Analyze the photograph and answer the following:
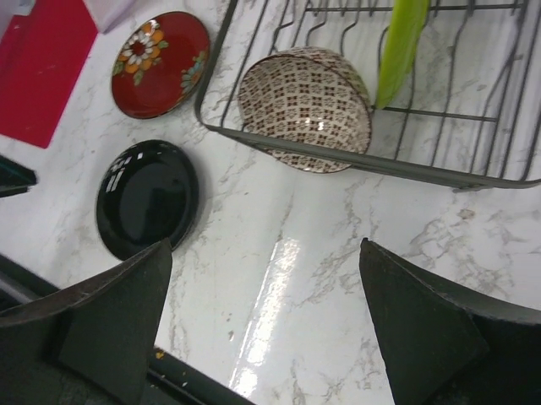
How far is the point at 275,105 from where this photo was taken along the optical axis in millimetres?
313

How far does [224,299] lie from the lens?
0.346m

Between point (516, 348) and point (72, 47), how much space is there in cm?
67.1

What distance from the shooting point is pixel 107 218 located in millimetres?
409

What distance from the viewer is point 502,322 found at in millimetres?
60

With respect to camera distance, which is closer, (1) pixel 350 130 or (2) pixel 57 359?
(2) pixel 57 359

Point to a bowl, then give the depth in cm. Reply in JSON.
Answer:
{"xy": [304, 105], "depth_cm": 31.8}

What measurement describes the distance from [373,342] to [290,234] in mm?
123

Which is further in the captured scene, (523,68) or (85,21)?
(85,21)

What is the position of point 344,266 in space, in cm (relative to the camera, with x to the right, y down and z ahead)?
(7.1, 5.9, 31.0)

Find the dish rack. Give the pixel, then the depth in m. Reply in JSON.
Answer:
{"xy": [423, 169], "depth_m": 0.207}

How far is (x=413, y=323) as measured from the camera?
94 mm

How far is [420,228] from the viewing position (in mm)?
295

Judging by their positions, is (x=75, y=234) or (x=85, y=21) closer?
(x=75, y=234)

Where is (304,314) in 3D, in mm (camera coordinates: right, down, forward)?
(34, 106, 314)

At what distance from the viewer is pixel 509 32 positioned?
12.02 inches

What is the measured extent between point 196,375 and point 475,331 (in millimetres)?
339

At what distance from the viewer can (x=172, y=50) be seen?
0.448 metres

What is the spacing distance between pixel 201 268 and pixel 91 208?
0.195m
